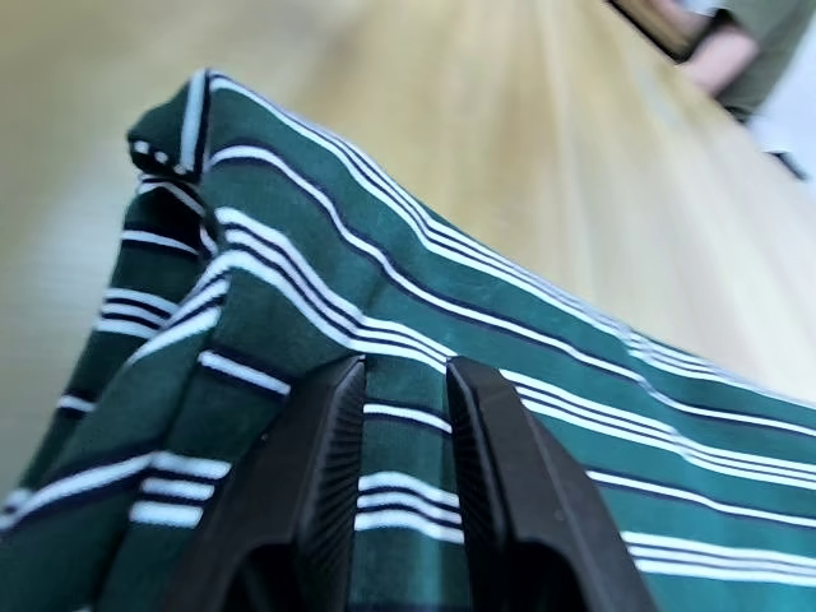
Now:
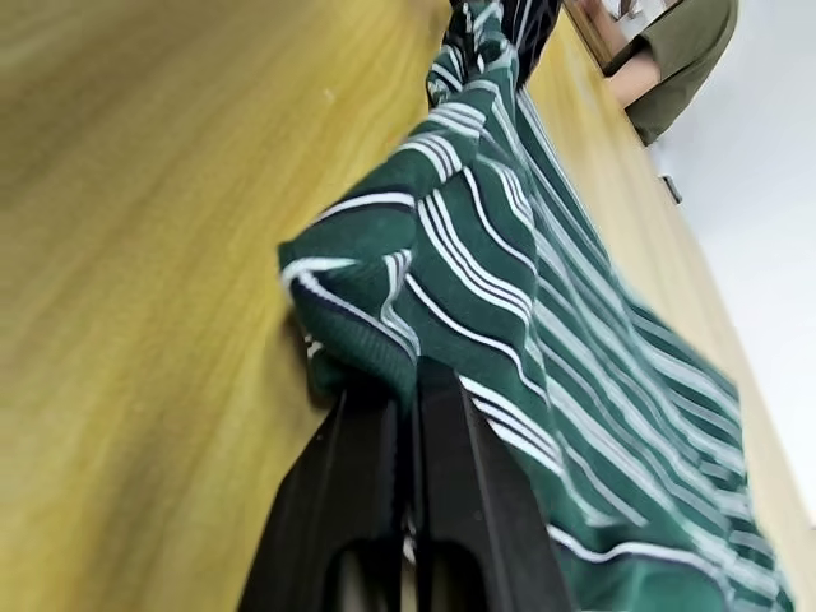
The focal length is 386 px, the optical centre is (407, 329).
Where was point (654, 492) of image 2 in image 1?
out of view
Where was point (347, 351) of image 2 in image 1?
moved
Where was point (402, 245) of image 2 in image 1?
moved
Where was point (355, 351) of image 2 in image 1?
moved
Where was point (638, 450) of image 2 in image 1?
out of view
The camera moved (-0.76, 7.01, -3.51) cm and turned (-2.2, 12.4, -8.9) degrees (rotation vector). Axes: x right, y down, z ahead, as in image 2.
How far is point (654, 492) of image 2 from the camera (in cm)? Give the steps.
Same point in image 1: out of view, so can't triangulate
Estimated depth ≈ 18.6 cm
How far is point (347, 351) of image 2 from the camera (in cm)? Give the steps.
Same point in image 1: it moved, so can't triangulate
Estimated depth ≈ 8.1 cm
